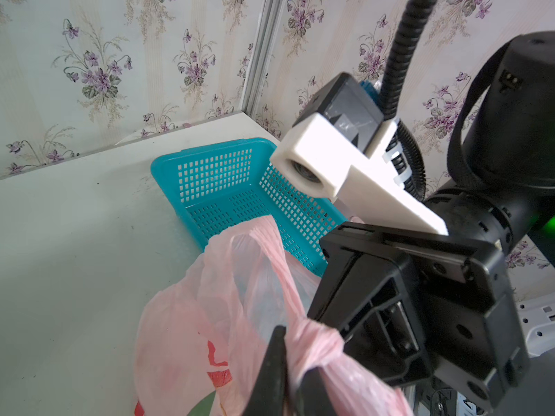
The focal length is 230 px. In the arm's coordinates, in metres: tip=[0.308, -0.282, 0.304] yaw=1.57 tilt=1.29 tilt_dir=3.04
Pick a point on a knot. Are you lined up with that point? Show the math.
Knot: pixel (315, 338)
Going straight down, the gripper lands at: (290, 337)
Gap right in the image ≈ 0.002 m
Gap up in the image ≈ -0.006 m
Image right, in the arm's axes = (cos(yaw), sin(yaw)) = (cos(1.57), sin(1.57)) = (0.001, 1.000)
Image up, in the arm's axes = (-sin(yaw), cos(yaw)) = (-1.000, 0.001)
Move = gap right × image right + gap up × image up = 0.002 × (0.001, 1.000) + (-0.006) × (-1.000, 0.001) = (0.006, 0.002) m
New position = tip + move = (0.308, -0.282) + (0.006, 0.002) = (0.314, -0.280) m
Length of the move = √(0.006² + 0.002²) = 0.006 m
Lined up (within 0.02 m)? 0.006 < 0.02, so yes
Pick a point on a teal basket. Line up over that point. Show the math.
Teal basket: pixel (213, 181)
Going straight down, the gripper lands at: (290, 337)
Gap right in the image ≈ -0.085 m
Gap up in the image ≈ 0.349 m
Image right, in the arm's axes = (cos(yaw), sin(yaw)) = (cos(1.57), sin(1.57)) = (0.001, 1.000)
Image up, in the arm's axes = (-sin(yaw), cos(yaw)) = (-1.000, 0.001)
Move = gap right × image right + gap up × image up = -0.085 × (0.001, 1.000) + 0.349 × (-1.000, 0.001) = (-0.349, -0.085) m
New position = tip + move = (0.308, -0.282) + (-0.349, -0.085) = (-0.041, -0.367) m
Length of the move = √((-0.349)² + (-0.085)²) = 0.359 m
Lined up to begin with (within 0.02 m)? 0.359 ≥ 0.02, so no
